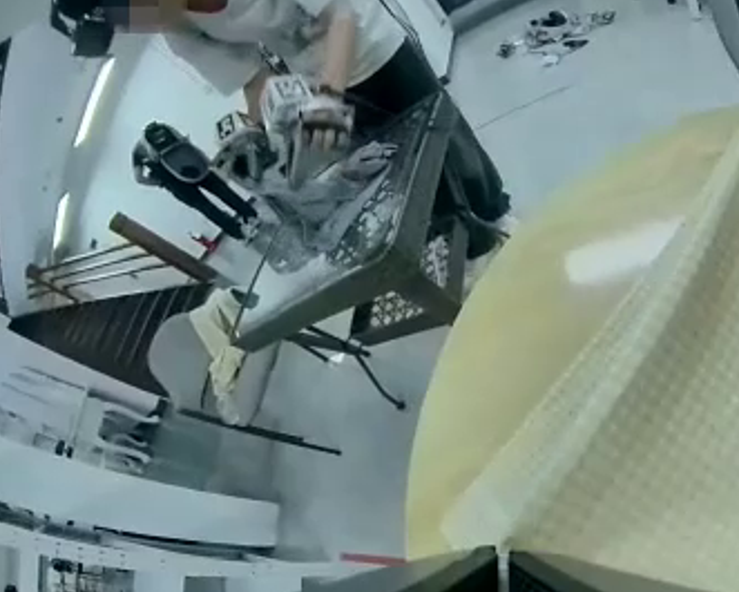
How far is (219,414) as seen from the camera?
1.343 meters

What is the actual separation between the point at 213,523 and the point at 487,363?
1674mm

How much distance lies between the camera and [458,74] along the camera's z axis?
3089 mm

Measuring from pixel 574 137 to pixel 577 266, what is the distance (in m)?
1.715

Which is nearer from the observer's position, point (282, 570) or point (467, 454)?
point (467, 454)

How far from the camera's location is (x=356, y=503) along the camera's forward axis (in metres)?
1.237

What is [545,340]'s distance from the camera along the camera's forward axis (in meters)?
0.206

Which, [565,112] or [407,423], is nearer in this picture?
[407,423]

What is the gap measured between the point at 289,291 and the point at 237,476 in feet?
5.655

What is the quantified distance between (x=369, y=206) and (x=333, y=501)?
1.225 m

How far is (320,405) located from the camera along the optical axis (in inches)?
67.38

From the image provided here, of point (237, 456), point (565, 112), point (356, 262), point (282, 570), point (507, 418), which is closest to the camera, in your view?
point (507, 418)

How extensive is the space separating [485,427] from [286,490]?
1.713 meters

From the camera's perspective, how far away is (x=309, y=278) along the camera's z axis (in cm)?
75.0

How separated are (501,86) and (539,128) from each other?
3.075 feet

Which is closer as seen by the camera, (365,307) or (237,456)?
(365,307)

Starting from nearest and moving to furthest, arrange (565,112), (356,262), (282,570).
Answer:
(356,262) → (282,570) → (565,112)

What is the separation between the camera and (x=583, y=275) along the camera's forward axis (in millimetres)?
210

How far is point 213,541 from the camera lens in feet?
4.249

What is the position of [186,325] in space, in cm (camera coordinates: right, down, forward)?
(-81.1, 9.6, 153.1)

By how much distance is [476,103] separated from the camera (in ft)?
7.894

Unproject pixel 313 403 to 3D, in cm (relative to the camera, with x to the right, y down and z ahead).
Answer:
(-30.9, 54.1, 176.5)

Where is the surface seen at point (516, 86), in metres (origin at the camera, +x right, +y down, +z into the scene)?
(0.927, -1.588, 2.219)
